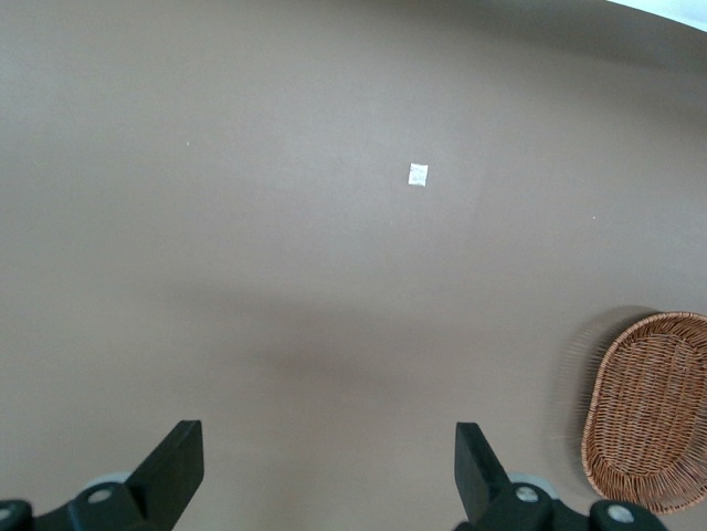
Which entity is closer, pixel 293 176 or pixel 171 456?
pixel 171 456

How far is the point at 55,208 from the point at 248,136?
28.1 centimetres

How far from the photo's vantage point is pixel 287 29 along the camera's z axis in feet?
1.829

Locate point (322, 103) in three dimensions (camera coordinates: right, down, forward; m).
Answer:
(-0.046, -0.224, 0.571)

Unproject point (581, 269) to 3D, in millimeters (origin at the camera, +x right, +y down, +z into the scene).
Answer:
(325, -3, 616)

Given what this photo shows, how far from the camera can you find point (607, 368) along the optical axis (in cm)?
62.8

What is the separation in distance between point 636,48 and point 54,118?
78.9 cm

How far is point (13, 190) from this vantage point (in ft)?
1.888

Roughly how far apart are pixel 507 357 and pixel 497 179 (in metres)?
0.258

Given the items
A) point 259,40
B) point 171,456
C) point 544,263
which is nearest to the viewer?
point 171,456

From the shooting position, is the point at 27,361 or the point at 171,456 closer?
the point at 171,456

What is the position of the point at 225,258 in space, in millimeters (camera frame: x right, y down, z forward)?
(-182, -18, 596)

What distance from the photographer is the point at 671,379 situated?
64.2 centimetres

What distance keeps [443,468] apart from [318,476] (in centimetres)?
19.0

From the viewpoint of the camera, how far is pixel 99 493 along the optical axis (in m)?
0.093

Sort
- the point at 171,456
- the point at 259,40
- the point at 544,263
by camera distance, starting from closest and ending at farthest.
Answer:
1. the point at 171,456
2. the point at 259,40
3. the point at 544,263

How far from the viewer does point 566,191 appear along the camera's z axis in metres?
0.600

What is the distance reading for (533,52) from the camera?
573 mm

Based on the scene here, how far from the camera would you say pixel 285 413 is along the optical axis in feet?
2.061

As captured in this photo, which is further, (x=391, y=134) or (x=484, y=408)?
(x=484, y=408)

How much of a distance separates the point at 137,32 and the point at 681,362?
89.6 centimetres

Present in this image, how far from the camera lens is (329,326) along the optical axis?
0.614 metres

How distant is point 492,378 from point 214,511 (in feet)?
1.511
